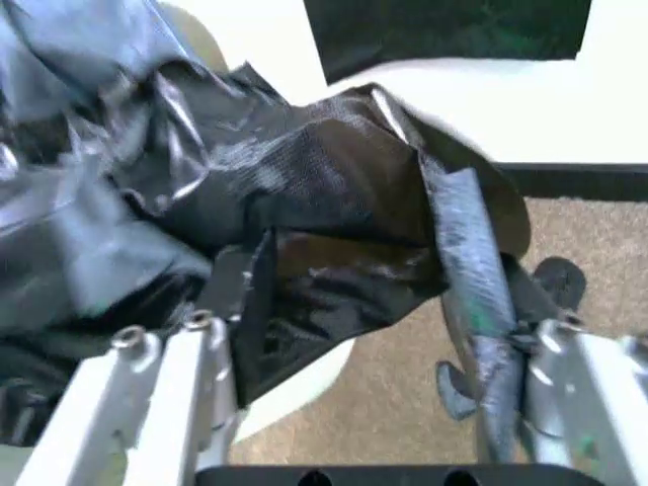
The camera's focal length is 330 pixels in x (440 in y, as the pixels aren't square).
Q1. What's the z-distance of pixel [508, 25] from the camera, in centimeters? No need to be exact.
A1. I'd say 36 centimeters.

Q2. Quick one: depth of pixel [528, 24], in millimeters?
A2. 349 millimeters or so.

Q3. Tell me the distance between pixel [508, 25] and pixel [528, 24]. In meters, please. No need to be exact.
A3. Around 0.02 meters, point to point.

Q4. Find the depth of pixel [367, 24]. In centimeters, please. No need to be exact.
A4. Depth: 42 centimeters.

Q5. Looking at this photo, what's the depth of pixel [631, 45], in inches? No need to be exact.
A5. The camera is 14 inches from pixel [631, 45].

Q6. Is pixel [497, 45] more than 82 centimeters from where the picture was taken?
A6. No.

